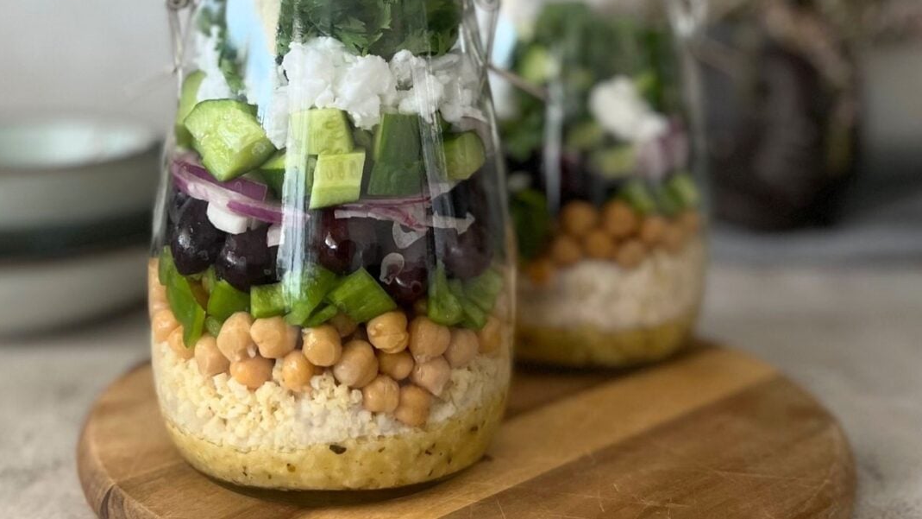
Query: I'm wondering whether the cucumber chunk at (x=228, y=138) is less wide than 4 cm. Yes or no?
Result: yes
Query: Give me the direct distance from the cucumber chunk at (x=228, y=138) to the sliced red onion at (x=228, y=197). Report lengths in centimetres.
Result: 1.7 cm
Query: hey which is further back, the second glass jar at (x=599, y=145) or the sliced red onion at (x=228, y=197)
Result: the second glass jar
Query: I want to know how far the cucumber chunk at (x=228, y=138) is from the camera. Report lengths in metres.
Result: 0.466 m
